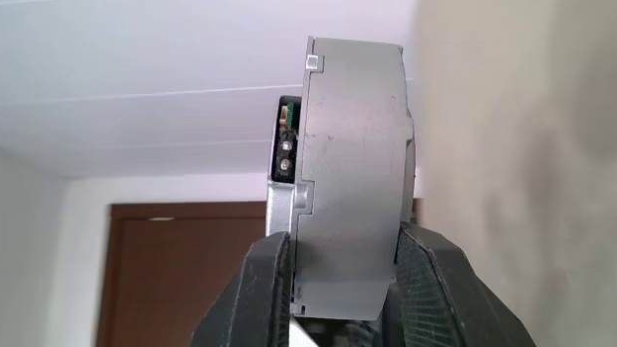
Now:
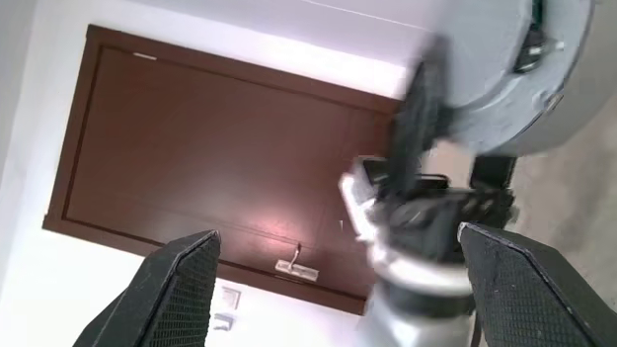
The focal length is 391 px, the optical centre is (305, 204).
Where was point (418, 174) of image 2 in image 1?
moved
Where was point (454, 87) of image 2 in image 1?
moved
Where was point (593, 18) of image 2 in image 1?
moved
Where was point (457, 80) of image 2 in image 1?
moved
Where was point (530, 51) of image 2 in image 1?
moved
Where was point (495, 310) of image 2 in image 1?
on the gripper
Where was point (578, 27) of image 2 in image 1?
moved
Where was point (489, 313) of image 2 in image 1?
on the gripper
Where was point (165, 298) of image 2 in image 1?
on the gripper
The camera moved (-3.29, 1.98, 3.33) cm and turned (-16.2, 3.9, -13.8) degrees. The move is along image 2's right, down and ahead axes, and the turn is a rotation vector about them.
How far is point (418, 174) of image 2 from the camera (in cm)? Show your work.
In image 1: it moved, so can't triangulate
Estimated depth ~ 17.2 cm
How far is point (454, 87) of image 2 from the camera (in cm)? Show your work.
In image 1: it moved, so can't triangulate
Estimated depth ~ 14.6 cm
